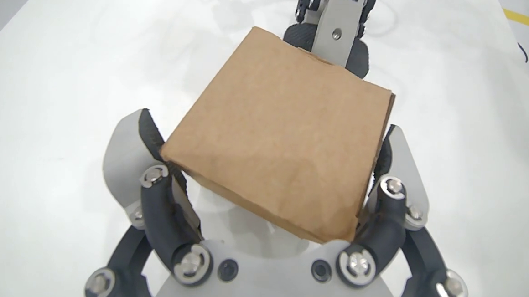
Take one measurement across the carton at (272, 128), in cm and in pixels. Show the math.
True size ≈ 8.3 cm
Edge pixels: (201, 94), (369, 175)
Size in the image = √((369 − 201)² + (175 − 94)²) = 187 px
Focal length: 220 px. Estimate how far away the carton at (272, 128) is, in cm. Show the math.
Depth = focal length × true size / size in the image = 220 × 8.3 / 187 = 9.8 cm
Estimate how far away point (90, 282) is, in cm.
6.0
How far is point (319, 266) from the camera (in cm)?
6.0
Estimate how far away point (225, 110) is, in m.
0.095
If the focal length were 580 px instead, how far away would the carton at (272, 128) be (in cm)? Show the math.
Depth = focal length × true size / size in the image = 580 × 8.3 / 187 = 25.7 cm
